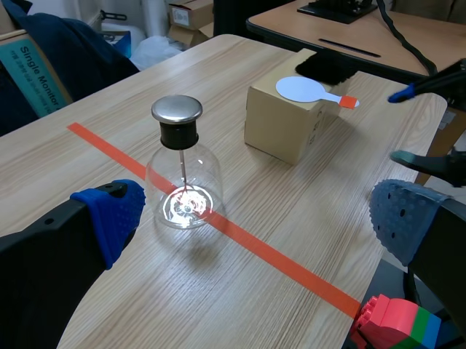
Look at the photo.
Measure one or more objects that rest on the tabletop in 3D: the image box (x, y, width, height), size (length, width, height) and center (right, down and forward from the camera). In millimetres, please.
- glass bottle: [146, 95, 78, 134]; [81, 58, 153]; [-57, -1, 323] mm

